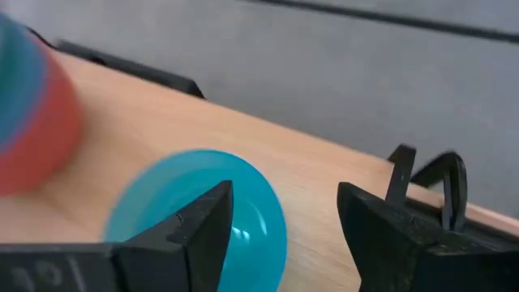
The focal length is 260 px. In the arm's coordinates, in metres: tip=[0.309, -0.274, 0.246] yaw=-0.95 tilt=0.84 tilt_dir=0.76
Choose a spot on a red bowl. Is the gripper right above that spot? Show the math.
Red bowl: at (42, 148)
Where the gripper would land: (297, 232)
Offset right in the image ≈ -0.189 m
Offset up in the image ≈ 0.055 m
Image right, in the arm's axes = (cos(yaw), sin(yaw)) = (cos(-0.95), sin(-0.95)) = (0.582, -0.813)
Image up, in the arm's axes = (-sin(yaw), cos(yaw)) = (0.813, 0.582)
Move = offset right × image right + offset up × image up = -0.189 × (0.582, -0.813) + 0.055 × (0.813, 0.582) = (-0.065, 0.186) m
Target = tip + move = (0.309, -0.274) + (-0.065, 0.186) = (0.244, -0.088) m
Distance to move = √((-0.065)² + 0.186²) = 0.197 m
Lined up (within 0.02 m)? 0.197 ≥ 0.02, so no
